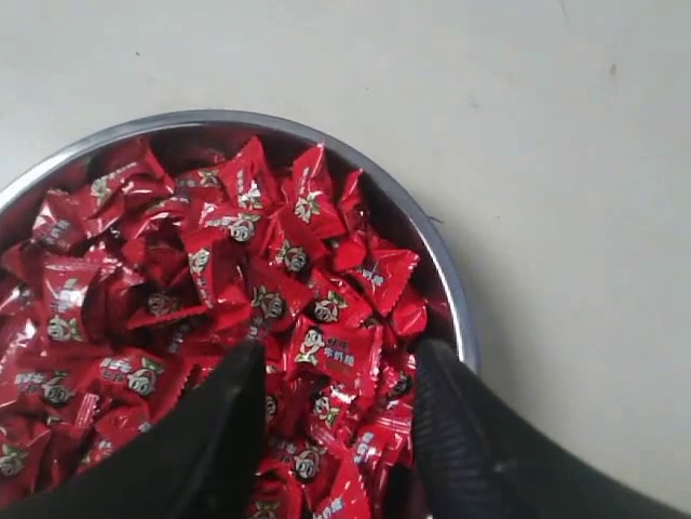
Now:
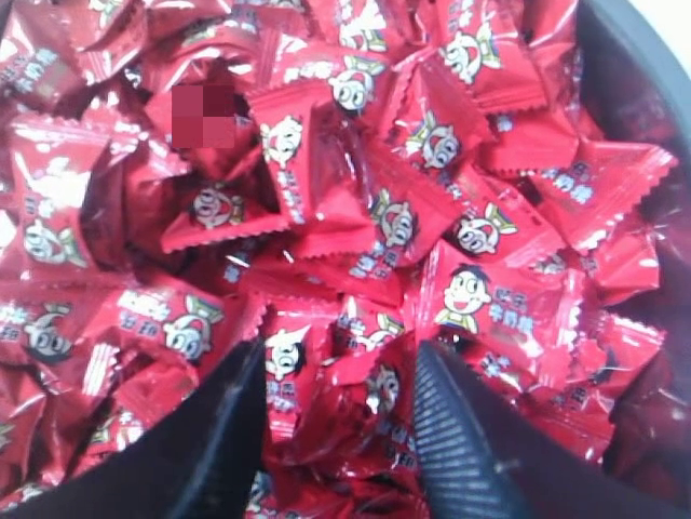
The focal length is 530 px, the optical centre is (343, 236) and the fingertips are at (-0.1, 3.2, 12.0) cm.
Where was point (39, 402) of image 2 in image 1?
[46, 435]
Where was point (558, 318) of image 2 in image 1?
[370, 355]
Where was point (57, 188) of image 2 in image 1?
[69, 296]
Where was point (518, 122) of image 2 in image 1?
[341, 243]
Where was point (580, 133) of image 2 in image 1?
[369, 246]
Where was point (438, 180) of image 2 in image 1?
[298, 278]
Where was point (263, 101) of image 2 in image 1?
[190, 240]
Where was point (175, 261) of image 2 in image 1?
[136, 340]
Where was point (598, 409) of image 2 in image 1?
[400, 409]
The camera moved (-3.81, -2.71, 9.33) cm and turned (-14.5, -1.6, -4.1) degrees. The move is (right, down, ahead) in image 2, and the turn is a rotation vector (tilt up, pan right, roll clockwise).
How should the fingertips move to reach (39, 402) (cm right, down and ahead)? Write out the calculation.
Same point in image 1: (46, 435)
Lens distortion: small
Corrected for the turn = (46, 435) rotated by (14.5, 1.6, 4.1) degrees = (73, 271)
Shift in y = 271 - 402 = -131 px
Pixels from centre = 271 - 236 = 35 px
Depth = (focal length × move down - pixels from centre × move ahead) / shift = (530 × (-2.71) - 35 × 9.33) / (-131) = (-1436.3 - 326.55) / (-131) = -1762.85 / (-131) = 13.5 cm
Right of the camera = (x - centre x) × depth / focal length = (39 - 343) × 13.5 / 530 = -7.7 cm
Down from the camera = (y - centre y) × depth / focal length = (402 - 236) × 13.5 / 530 = 4.2 cm
Offset = (right, down, depth) - fingertips = (-7.7, 4.2, 13.5) - (-0.1, 3.2, 12.0) = (-7.6, 1.0, 1.5) cm
Between the fingers? no
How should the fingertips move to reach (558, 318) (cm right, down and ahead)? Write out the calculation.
Same point in image 1: (370, 355)
Lens distortion: small
Corrected for the turn = (370, 355) rotated by (14.5, 1.6, 4.1) degrees = (380, 221)
Shift in x = 380 - 558 = -178 px
Pixels from centre = 380 - 343 = 37 px
Depth = (focal length × move right - pixels from centre × move ahead) / shift = (530 × (-3.81) - 37 × 9.33) / (-178) = (-2019.3 - 345.21) / (-178) = -2364.51 / (-178) = 13.3 cm
Right of the camera = (x - centre x) × depth / focal length = (558 - 343) × 13.3 / 530 = 5.4 cm
Down from the camera = (y - centre y) × depth / focal length = (318 - 236) × 13.3 / 530 = 2.1 cm
Offset = (right, down, depth) - fingertips = (5.4, 2.1, 13.3) - (-0.1, 3.2, 12.0) = (5.5, -1.1, 1.3) cm
Between the fingers? no
